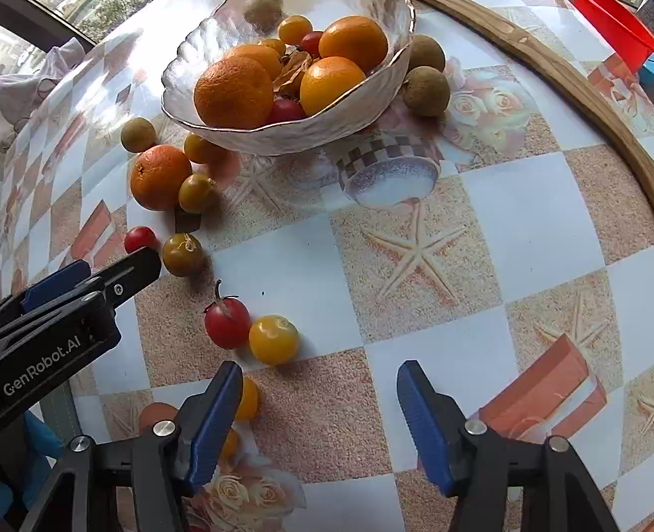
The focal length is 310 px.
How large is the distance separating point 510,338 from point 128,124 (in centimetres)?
25.8

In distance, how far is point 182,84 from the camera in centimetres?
13.0

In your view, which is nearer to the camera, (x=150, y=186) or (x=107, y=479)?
(x=107, y=479)

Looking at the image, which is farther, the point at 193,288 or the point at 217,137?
the point at 193,288

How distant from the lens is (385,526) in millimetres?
112

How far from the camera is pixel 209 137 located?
11.8 centimetres

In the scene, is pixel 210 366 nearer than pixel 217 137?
No

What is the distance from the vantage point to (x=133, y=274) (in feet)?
0.417

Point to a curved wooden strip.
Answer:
[576, 93]

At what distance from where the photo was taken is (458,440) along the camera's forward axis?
0.208ft

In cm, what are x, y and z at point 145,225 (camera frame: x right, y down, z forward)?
(-11.7, -2.8, 17.2)

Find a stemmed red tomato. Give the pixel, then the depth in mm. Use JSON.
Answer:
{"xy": [227, 323], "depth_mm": 128}

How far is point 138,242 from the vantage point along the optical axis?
0.503 feet

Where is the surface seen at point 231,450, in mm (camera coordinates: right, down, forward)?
(-47, 91, 128)

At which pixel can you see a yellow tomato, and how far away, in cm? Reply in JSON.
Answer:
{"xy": [274, 339], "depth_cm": 12.2}

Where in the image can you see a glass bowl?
(375, 88)

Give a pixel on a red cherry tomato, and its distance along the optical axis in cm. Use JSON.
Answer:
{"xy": [140, 239], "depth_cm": 15.3}

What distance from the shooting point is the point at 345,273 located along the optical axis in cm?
13.8

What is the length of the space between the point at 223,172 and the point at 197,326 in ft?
0.286

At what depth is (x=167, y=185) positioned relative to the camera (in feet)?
0.473

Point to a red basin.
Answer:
(613, 23)

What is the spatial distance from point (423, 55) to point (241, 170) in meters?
0.116
